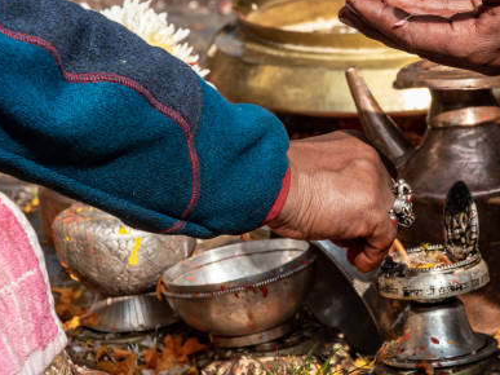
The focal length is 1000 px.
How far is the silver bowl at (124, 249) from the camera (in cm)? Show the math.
Opposite edges: (55, 217), (186, 258)
Actual span ≈ 35.5 cm
Apparent span = sqrt((186 - 55)^2 + (258 - 217)^2) = 137 px
Depth = focal length * actual span / apparent span = 1000 * 35.5 / 137 = 259.1 cm
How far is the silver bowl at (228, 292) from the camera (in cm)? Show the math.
Opposite edges: (160, 286), (314, 260)
Actual span ≈ 38.4 cm
Apparent span = sqrt((314 - 160)^2 + (286 - 260)^2) = 156 px
Depth = focal length * actual span / apparent span = 1000 * 38.4 / 156 = 246.2 cm
